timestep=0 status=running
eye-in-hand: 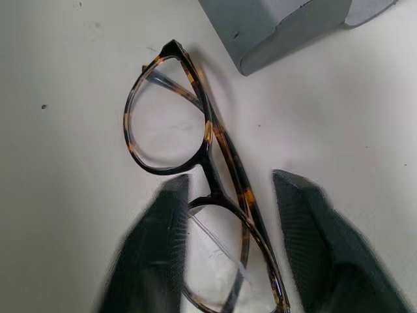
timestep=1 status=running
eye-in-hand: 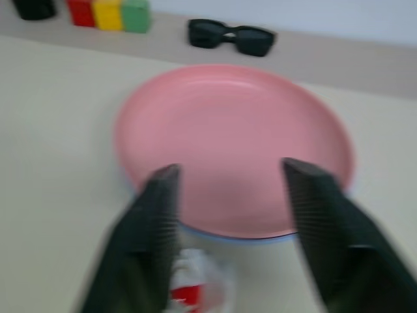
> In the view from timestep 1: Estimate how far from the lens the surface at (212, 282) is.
129 mm
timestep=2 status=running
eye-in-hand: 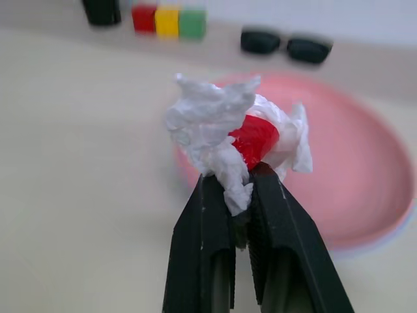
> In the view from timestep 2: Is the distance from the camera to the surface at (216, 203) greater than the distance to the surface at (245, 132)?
No
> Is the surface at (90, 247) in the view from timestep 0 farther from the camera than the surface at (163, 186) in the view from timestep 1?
Yes
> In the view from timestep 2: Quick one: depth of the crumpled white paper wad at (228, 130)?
82 mm
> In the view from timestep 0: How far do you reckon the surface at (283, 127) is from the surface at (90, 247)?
107 mm
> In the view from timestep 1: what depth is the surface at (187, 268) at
132 mm
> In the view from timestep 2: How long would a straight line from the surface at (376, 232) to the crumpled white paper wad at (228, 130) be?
140 mm
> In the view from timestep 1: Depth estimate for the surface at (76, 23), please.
428 mm
